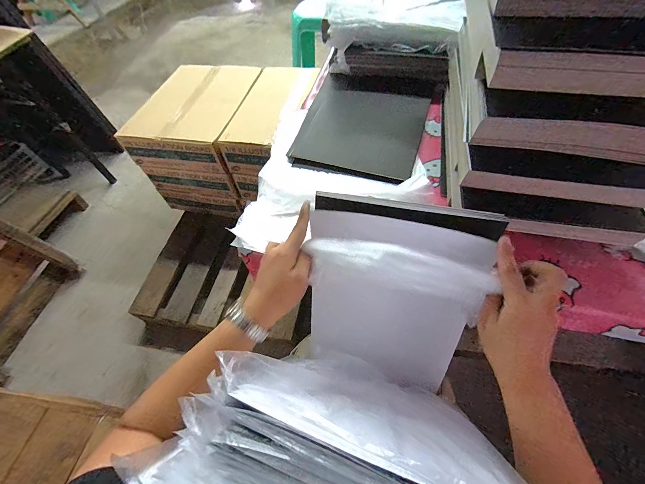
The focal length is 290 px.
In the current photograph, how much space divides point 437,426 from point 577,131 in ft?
1.273

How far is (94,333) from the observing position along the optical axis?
1.222m

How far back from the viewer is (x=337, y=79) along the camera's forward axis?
802 mm

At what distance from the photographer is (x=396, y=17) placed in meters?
0.703

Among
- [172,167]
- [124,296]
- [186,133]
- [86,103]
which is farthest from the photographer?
[86,103]

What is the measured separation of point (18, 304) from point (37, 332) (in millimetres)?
135

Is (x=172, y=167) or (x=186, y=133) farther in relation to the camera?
(x=172, y=167)

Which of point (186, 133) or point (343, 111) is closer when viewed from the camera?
point (343, 111)

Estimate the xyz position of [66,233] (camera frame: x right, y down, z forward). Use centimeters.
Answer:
(-131.7, -4.5, 146.6)

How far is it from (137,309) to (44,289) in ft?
1.688

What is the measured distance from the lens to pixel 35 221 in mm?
1431

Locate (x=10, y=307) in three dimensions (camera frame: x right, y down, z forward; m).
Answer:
(-1.277, 0.267, 1.166)

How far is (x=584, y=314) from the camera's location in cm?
41.1

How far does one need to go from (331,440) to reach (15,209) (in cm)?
197.2

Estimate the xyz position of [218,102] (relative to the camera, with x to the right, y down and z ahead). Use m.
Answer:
(-0.399, -0.534, 1.095)

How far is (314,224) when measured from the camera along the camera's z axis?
38.7 cm

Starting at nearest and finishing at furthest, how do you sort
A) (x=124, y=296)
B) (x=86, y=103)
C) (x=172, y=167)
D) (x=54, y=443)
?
(x=54, y=443), (x=172, y=167), (x=124, y=296), (x=86, y=103)

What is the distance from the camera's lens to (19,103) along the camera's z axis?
1368 mm

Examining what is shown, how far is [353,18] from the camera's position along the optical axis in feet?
2.264

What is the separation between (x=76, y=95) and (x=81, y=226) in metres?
0.752

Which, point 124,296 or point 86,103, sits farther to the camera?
point 86,103

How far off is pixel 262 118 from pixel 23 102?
1.262 m

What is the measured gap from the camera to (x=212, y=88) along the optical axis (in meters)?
1.155
